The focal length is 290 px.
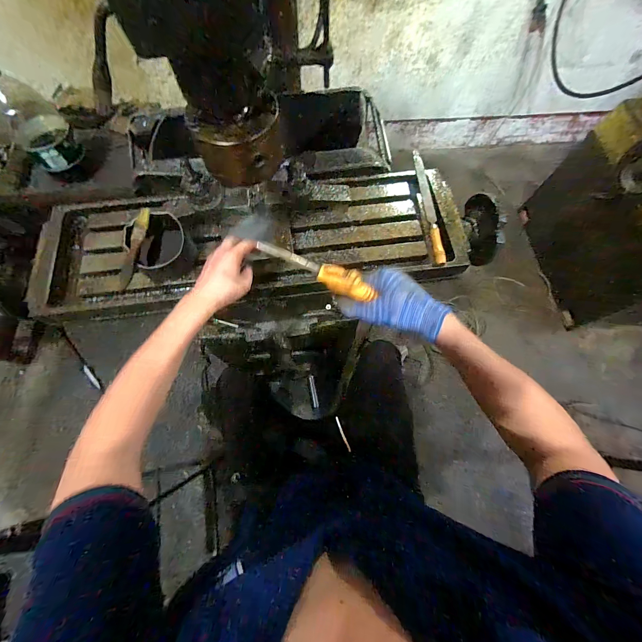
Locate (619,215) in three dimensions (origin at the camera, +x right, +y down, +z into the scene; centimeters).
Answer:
(120.7, -42.7, 118.3)

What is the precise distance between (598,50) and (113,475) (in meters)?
2.41

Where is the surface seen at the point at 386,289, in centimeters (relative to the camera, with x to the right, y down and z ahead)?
(8.1, -3.9, 36.2)

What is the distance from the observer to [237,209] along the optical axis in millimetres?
555

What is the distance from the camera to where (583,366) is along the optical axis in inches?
55.33

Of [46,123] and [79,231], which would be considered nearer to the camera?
[79,231]

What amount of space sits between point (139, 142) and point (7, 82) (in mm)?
676

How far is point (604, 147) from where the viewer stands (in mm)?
1204

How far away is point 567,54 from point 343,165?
1.72 metres

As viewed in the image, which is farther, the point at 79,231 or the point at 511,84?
the point at 511,84

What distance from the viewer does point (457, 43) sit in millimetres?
1335

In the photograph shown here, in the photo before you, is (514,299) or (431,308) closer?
(431,308)

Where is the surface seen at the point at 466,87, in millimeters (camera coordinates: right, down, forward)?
(760, -1215, 1524)

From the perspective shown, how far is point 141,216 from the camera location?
1.657 ft

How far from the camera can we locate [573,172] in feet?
4.42

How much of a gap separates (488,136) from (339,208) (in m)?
1.77

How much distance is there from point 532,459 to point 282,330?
505 mm

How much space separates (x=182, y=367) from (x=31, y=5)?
1.58 m

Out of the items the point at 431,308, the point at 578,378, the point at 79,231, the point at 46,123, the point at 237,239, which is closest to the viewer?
the point at 431,308

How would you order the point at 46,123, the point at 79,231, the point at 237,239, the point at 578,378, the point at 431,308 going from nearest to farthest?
the point at 431,308 → the point at 237,239 → the point at 79,231 → the point at 46,123 → the point at 578,378

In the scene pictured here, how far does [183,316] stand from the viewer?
1.241 ft

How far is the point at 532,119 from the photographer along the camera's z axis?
1.71 meters

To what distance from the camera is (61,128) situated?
3.570ft
